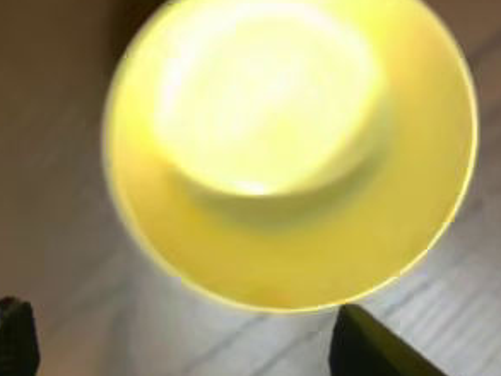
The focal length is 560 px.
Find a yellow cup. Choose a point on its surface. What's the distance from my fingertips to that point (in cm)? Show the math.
Where the fingertips would meet: at (175, 348), depth ≈ 9.5 cm
Yellow cup: at (289, 135), depth ≈ 22.0 cm
Ahead = object depth - fingertip depth = 22.0 - 9.5 = 12.5 cm
Right of the fingertips ≈ 4.5 cm
Down from the fingertips ≈ -3.8 cm
Total distance = √(ahead² + right² + down²) = √(12.5² + 4.5² + (-3.8)²) = 13.8 cm
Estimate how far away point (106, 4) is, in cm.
21.3
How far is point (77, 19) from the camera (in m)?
0.21
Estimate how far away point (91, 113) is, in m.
0.22
